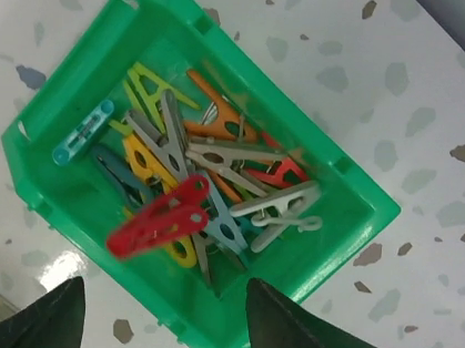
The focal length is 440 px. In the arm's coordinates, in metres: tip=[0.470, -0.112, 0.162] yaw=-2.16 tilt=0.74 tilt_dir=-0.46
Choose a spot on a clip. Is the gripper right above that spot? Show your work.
Clip: at (77, 141)
Going straight down, the gripper lands at: (190, 236)
Error right in the picture ~ -0.065 m
Error up in the picture ~ 0.058 m
Picture right, in the arm's axes = (cos(yaw), sin(yaw)) = (cos(-2.16), sin(-2.16)) = (-0.556, -0.831)
Picture up, in the arm's axes = (-sin(yaw), cos(yaw)) = (0.831, -0.556)
Move = error right * picture right + error up * picture up = -0.065 * (-0.556, -0.831) + 0.058 * (0.831, -0.556) = (0.084, 0.022) m
New position = tip + move = (0.470, -0.112) + (0.084, 0.022) = (0.554, -0.090) m
Distance to move = sqrt(0.084**2 + 0.022**2) = 0.087 m
Lined up (within 0.02 m)? 0.087 >= 0.02, so no
